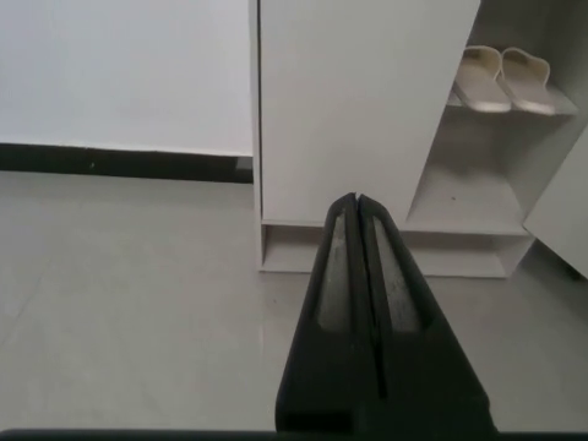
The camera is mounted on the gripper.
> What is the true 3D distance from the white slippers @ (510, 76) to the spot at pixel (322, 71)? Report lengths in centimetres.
The distance is about 27.9 centimetres.
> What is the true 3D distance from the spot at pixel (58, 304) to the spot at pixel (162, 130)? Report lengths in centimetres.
The distance is about 31.5 centimetres.
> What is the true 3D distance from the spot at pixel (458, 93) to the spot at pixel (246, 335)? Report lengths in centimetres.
The distance is about 41.8 centimetres.
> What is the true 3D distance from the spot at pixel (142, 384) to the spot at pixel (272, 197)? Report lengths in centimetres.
The distance is about 28.2 centimetres.
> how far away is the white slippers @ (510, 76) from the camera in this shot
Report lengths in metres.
About 0.503 metres.
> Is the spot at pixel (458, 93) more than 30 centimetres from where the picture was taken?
Yes
